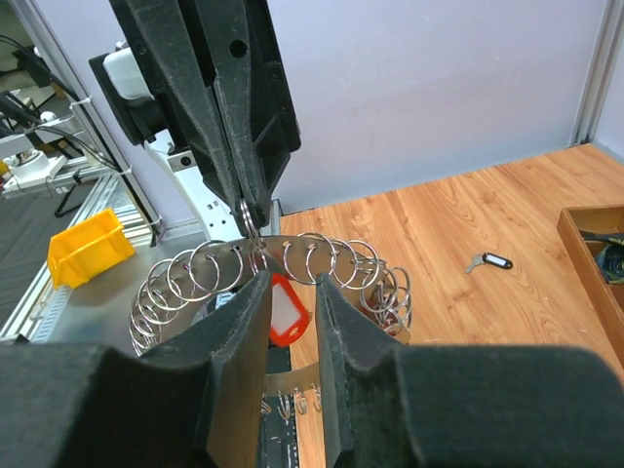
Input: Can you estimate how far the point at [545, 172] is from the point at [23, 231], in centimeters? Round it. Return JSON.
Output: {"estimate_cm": 336}
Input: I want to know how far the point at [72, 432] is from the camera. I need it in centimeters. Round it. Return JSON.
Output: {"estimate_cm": 3}
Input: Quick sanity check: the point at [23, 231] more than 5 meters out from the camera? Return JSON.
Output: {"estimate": false}
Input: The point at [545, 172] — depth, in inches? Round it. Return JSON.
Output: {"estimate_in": 31}
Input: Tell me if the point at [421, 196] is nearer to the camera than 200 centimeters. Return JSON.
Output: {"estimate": true}
